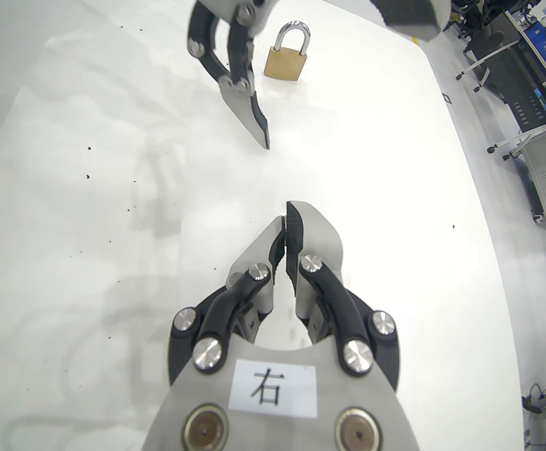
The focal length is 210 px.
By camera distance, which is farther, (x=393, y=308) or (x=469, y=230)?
(x=469, y=230)

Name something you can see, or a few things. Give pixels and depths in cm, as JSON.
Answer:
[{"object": "brass lock", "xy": [287, 62], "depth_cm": 24.0}]

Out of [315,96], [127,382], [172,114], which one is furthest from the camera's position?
[315,96]

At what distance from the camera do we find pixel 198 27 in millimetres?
112

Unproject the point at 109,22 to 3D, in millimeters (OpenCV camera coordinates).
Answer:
(-198, -223, 213)

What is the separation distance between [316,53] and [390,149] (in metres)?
0.181

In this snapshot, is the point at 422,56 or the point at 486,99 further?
the point at 486,99

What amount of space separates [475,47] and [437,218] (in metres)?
3.875

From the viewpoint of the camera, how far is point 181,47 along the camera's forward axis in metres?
0.230

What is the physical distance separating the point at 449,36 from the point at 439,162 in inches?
159.72

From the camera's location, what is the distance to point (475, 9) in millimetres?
2523

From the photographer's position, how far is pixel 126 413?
0.119 metres

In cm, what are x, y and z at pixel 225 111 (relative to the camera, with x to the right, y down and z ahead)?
(-5.4, -10.9, 21.9)

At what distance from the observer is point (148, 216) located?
0.540 feet

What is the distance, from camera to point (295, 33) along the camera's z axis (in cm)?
29.9

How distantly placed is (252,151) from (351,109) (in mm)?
166

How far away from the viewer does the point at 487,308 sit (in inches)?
9.59

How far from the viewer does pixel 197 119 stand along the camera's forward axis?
206mm
